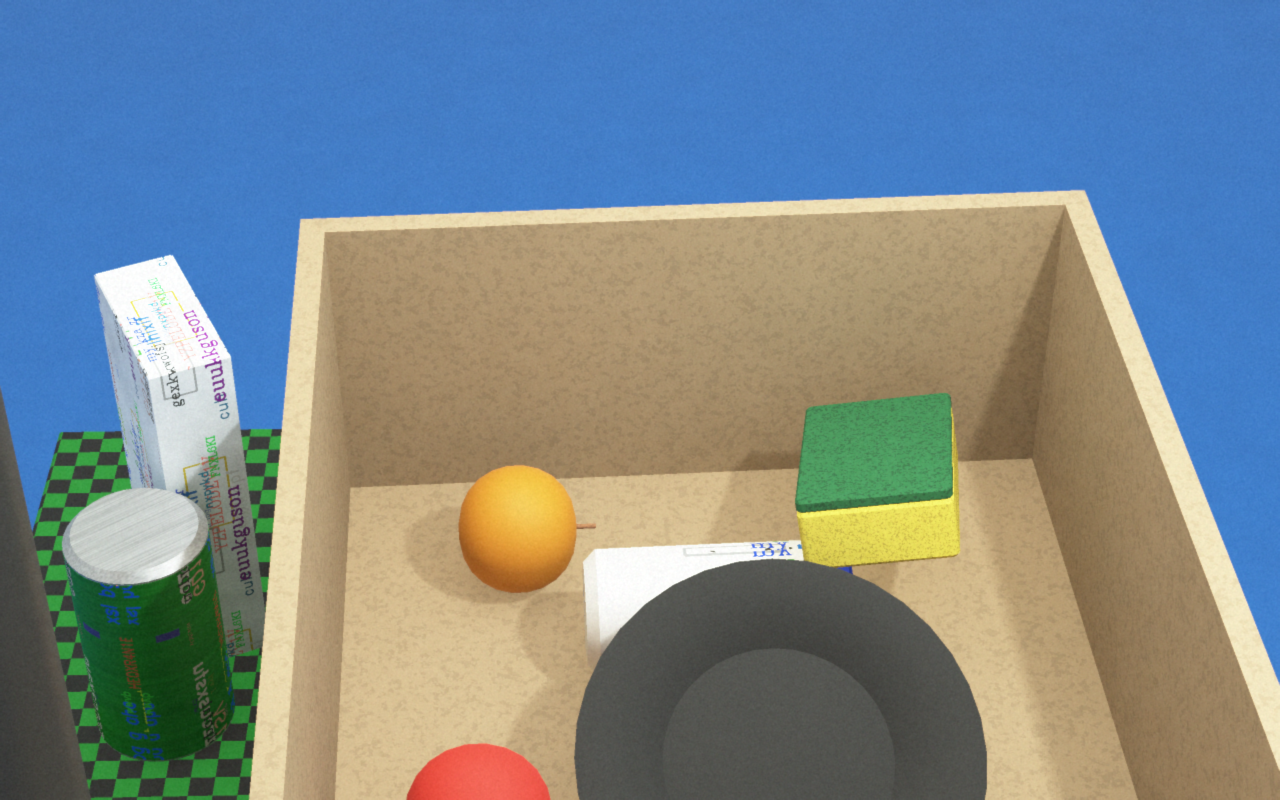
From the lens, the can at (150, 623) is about 41.8 inches away.
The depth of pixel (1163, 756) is 41.3 inches.
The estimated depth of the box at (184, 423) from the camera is 42.6 inches.
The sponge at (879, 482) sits 43.9 inches from the camera.
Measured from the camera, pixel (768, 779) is 41.8 inches away.
